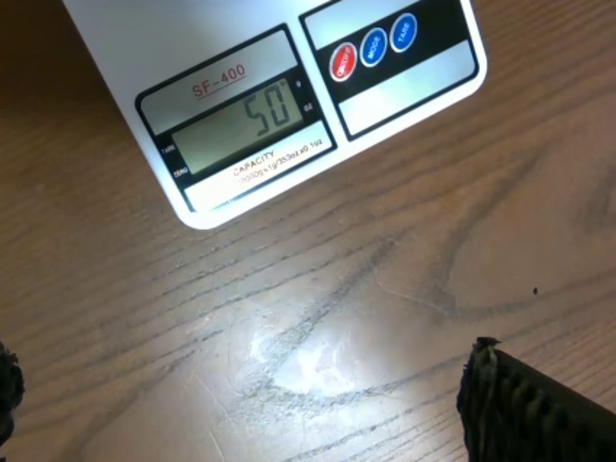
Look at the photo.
what in-plane offset gets the end effector aligned with the scale at (272,92) in the wrist cam view
Answer:
Shift 1.1cm to the right and 3.1cm up.
What's the approach distance from the fingertips to the scale at (272,92)?
Answer:
Around 12.0cm forward.
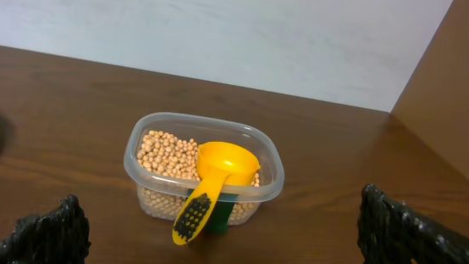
What's the approach distance from the fingertips to the bright yellow scoop at (217,176)?
Answer:
Around 13.7cm forward.
